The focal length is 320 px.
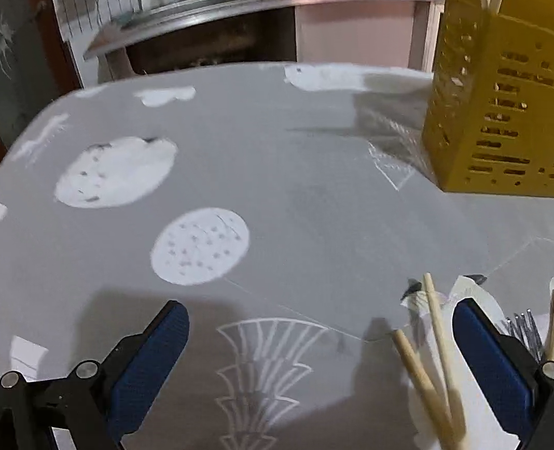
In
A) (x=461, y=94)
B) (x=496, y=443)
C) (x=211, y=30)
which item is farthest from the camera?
(x=211, y=30)

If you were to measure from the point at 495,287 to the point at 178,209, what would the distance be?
0.200 meters

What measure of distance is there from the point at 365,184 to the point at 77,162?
0.256 meters

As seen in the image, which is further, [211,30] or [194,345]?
[211,30]

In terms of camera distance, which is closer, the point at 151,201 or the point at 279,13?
the point at 151,201

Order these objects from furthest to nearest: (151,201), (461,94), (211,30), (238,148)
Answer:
(211,30) > (238,148) > (151,201) > (461,94)

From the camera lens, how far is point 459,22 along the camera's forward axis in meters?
0.144

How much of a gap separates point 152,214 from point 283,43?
910 mm

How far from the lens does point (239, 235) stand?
0.615 feet

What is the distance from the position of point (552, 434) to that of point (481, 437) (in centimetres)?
8.6

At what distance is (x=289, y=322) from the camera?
0.150 metres

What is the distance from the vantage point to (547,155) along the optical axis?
0.523 feet

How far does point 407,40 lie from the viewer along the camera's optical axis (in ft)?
3.436

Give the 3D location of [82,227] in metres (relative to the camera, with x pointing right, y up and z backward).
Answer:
(-0.143, -0.003, -0.203)

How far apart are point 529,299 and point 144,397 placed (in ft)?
0.618

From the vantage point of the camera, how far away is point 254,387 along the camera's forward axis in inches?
5.11

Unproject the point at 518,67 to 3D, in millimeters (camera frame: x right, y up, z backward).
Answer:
(131, 88, -124)

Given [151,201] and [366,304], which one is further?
[151,201]

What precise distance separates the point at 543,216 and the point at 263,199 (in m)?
0.202

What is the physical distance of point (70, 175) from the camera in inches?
9.62

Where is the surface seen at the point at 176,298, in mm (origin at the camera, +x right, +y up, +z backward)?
(-54, -39, -163)

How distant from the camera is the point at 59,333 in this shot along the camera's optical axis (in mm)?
150

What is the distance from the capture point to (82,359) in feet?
0.458
